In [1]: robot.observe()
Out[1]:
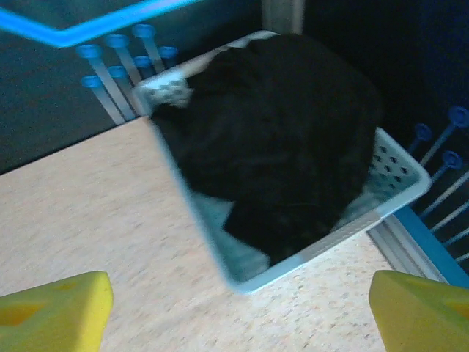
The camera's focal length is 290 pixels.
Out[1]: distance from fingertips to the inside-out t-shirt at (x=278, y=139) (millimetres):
242
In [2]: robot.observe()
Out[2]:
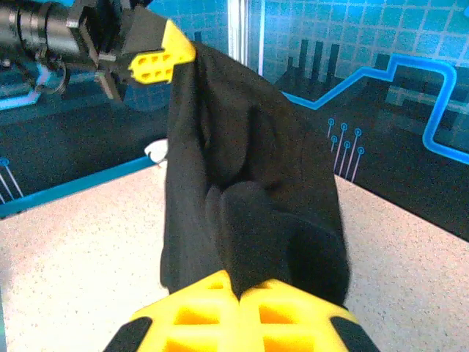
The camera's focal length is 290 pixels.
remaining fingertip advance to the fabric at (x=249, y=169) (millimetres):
152
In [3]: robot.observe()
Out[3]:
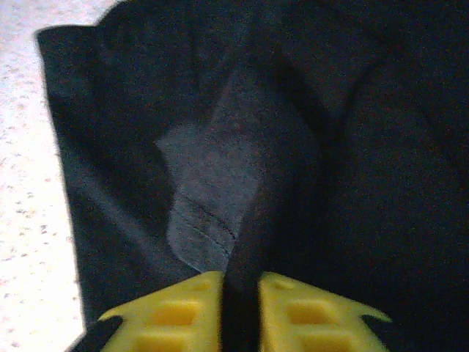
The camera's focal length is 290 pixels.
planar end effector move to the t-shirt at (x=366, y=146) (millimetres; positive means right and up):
+55, +30
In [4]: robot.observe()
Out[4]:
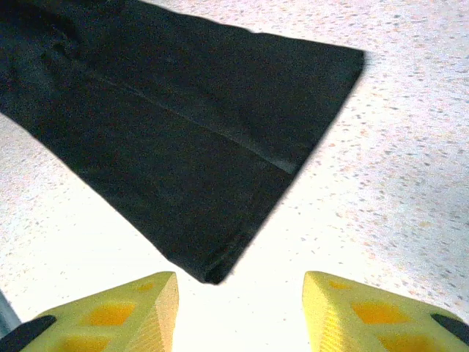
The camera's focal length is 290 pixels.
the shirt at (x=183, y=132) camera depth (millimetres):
306
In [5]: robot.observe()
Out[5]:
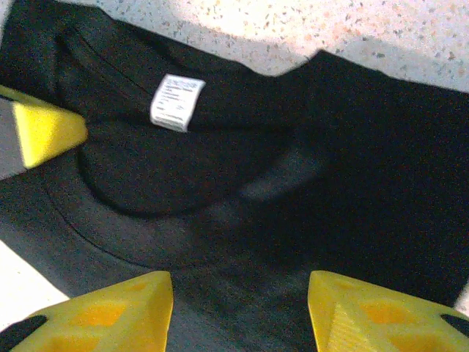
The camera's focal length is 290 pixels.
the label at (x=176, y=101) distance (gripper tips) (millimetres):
102
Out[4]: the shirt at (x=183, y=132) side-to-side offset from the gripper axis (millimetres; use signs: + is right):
-58
